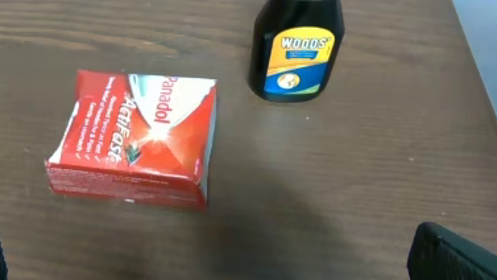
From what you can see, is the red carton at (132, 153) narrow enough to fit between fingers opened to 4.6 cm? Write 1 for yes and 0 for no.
0
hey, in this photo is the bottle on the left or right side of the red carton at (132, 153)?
Right.
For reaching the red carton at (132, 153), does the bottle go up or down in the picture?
Down.
